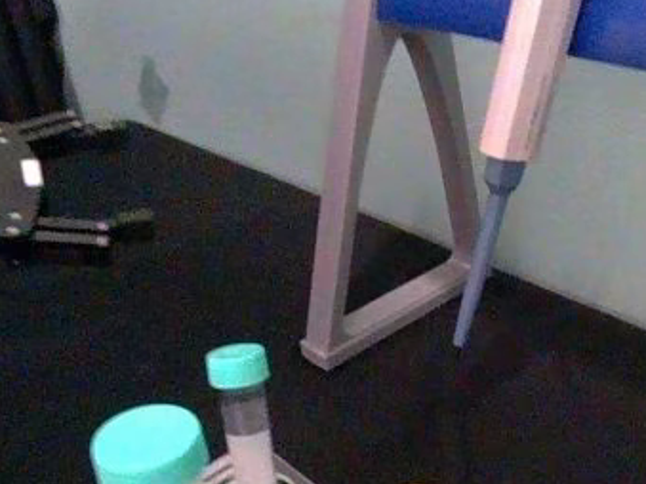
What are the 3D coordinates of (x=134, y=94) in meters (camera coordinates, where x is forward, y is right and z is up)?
(0.921, -0.214, 0.168)

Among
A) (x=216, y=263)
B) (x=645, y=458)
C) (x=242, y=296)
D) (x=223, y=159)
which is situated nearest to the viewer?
(x=645, y=458)

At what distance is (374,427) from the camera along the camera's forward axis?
0.415 m

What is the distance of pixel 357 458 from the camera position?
395 millimetres

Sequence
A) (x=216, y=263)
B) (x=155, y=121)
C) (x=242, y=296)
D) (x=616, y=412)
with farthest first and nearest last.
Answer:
(x=155, y=121), (x=216, y=263), (x=242, y=296), (x=616, y=412)

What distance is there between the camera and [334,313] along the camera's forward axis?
458 mm

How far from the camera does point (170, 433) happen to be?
24.3 centimetres

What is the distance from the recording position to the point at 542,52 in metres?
0.306

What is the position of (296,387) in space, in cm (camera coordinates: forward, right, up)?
(45.5, -1.6, -8.9)

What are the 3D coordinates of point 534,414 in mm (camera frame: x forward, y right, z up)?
(411, 120, -98)

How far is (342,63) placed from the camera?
422 mm

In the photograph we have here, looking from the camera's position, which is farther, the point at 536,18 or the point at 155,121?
the point at 155,121

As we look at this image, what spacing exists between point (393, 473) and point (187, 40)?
0.547 metres

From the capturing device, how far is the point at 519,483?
14.38 inches

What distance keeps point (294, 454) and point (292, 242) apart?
252 millimetres

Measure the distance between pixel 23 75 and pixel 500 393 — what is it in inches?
31.79

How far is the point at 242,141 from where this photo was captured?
30.86 inches

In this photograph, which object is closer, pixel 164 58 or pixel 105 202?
pixel 105 202

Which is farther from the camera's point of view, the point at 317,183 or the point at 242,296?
the point at 317,183

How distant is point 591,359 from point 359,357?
147 mm

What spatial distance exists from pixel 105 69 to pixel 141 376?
1.888ft

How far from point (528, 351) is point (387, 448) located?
0.124m

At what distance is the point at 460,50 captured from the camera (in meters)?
0.521
